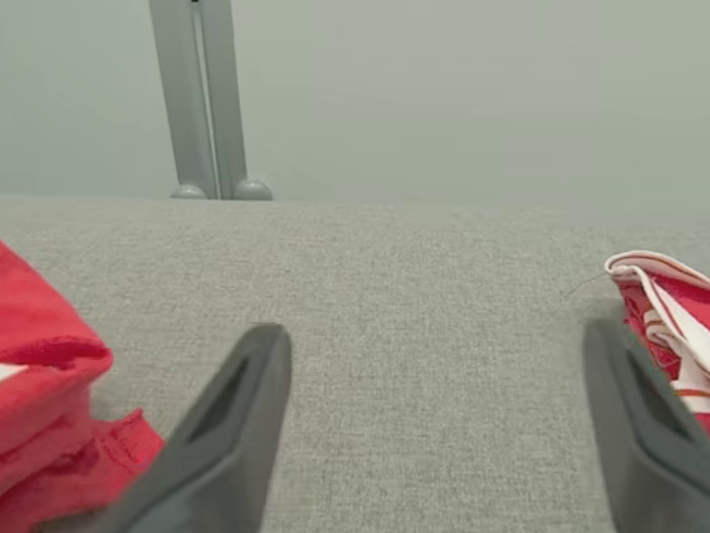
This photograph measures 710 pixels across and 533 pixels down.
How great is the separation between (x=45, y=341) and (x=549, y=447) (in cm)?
17.1

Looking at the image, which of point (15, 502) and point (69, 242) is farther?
point (69, 242)

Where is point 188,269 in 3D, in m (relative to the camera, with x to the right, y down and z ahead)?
(-0.083, 0.002, 0.374)

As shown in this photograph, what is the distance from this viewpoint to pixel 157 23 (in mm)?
725

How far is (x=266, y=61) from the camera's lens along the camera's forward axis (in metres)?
0.747

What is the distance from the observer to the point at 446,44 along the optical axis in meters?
0.720

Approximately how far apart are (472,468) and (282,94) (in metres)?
0.576

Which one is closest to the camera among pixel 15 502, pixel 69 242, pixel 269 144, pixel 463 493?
pixel 15 502

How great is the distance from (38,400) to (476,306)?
0.207m

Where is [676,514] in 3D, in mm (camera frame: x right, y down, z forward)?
(33, 26, 73)

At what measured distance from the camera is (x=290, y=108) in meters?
0.769

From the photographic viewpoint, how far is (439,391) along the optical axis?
0.946 feet

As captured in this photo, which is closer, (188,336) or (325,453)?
(325,453)

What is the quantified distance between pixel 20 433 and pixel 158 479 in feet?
0.399

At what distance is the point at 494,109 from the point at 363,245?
0.404m

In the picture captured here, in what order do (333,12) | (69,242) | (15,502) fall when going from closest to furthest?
(15,502) → (69,242) → (333,12)

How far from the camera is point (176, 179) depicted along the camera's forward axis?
80.4 centimetres

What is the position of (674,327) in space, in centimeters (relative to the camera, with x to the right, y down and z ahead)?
(12.0, 2.3, 26.8)

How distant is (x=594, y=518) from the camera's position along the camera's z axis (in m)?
0.234

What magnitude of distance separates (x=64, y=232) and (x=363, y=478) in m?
0.249

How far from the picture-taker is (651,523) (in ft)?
0.257

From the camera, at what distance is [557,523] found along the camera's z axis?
9.19 inches

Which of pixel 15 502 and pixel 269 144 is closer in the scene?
pixel 15 502
